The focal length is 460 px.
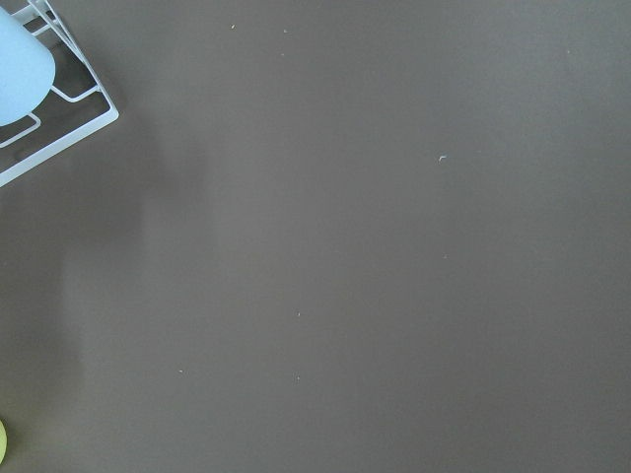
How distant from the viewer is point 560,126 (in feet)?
1.280

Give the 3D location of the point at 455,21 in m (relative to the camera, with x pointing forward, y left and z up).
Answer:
(0.410, -0.125, 0.195)

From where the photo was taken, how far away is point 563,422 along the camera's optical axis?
34.5cm

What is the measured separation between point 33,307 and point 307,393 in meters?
0.227

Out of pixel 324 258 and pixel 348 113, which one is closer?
pixel 324 258

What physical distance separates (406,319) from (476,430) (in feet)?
0.314

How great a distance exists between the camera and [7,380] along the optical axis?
0.353 metres

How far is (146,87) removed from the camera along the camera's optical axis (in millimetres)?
399

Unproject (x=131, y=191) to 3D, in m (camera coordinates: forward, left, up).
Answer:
(0.381, 0.153, 0.040)

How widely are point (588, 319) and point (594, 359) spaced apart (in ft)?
0.099

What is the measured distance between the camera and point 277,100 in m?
0.396

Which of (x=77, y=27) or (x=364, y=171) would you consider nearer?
(x=364, y=171)

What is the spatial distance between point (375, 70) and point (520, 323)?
24.3cm

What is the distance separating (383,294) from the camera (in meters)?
0.364

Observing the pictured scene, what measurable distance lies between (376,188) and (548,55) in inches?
7.77

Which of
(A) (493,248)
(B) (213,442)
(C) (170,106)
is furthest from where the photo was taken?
(C) (170,106)

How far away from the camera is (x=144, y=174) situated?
1.259 feet

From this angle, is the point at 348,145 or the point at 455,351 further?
the point at 348,145

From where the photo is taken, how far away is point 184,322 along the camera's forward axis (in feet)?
1.184

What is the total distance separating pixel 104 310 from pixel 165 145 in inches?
5.69

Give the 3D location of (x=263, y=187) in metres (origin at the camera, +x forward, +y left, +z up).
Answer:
(0.381, 0.043, 0.043)

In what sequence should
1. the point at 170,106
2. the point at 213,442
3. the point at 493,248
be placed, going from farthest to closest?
the point at 170,106
the point at 493,248
the point at 213,442

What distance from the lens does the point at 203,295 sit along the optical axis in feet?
1.197
